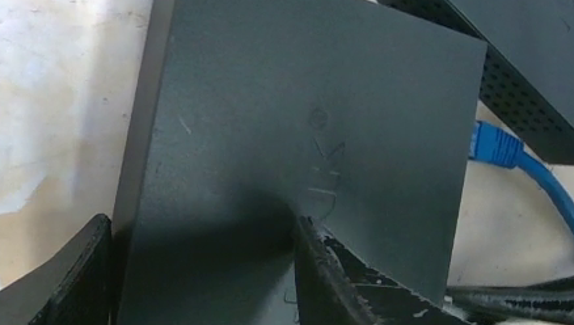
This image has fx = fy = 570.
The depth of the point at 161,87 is 0.130 metres.
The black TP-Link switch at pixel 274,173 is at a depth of 0.146 metres.
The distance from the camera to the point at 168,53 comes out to 0.130 metres.
